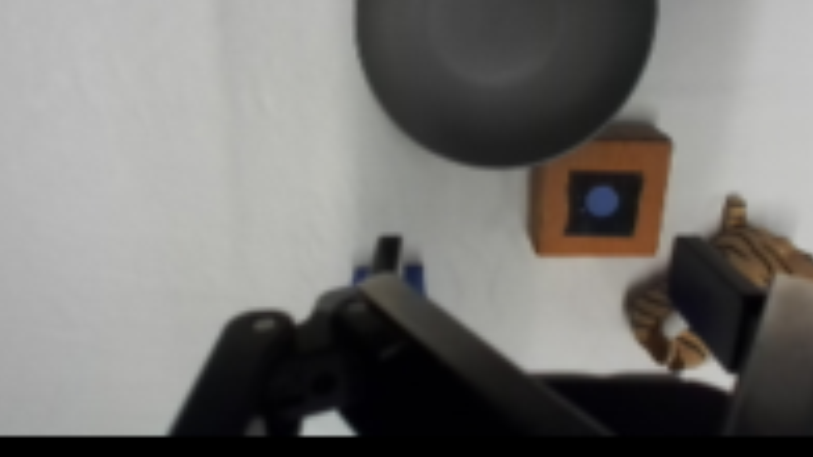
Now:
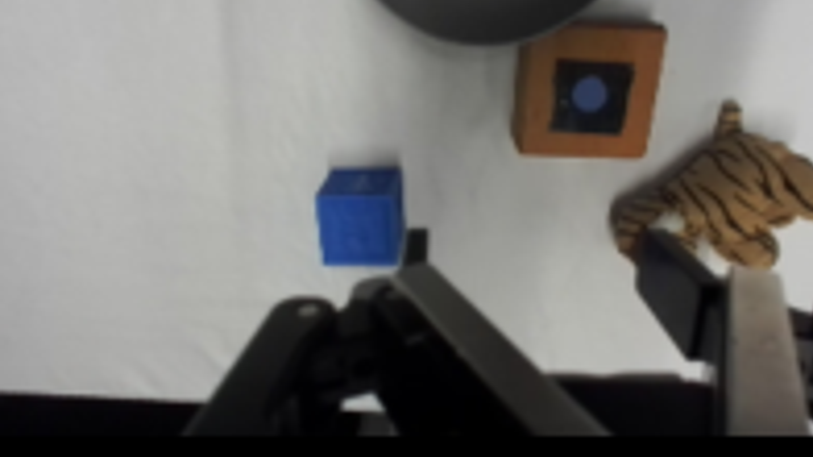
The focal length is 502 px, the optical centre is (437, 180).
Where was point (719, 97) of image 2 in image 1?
[724, 193]
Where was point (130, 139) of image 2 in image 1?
[160, 249]
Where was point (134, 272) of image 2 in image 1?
[162, 373]
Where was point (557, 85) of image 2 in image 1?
[571, 193]
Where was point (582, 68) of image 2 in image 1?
[594, 178]
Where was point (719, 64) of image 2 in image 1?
[721, 163]
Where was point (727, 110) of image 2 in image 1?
[732, 204]
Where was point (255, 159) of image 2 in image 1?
[280, 264]
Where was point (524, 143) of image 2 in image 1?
[541, 245]
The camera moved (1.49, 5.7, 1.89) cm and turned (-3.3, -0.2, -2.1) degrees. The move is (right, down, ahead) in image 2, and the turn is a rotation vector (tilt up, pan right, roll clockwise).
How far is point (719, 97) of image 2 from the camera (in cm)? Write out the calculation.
Same point in image 1: (724, 193)
Lens distortion: small
Without the rotation = (724, 193) rotated by (3.3, 0.2, 2.1) degrees = (726, 175)
Shift in y = 175 − 97 = 78 px
Pixels from centre = 175 − 180 = -5 px
Depth = (focal length × move down − pixels from centre × move ahead) / shift = (502 × 5.7 − (-5) × 1.89) / 78 = (2861.4 − (-9.45)) / 78 = 2870.85 / 78 = 36.8 cm
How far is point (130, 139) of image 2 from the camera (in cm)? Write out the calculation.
Same point in image 1: (160, 249)
Lens distortion: small
Without the rotation = (160, 249) rotated by (3.3, 0.2, 2.1) degrees = (162, 210)
Shift in y = 210 − 139 = 71 px
Pixels from centre = 210 − 180 = 30 px
Depth = (focal length × move down − pixels from centre × move ahead) / shift = (502 × 5.7 − 30 × 1.89) / 71 = (2861.4 − 56.7) / 71 = 2804.7 / 71 = 39.5 cm
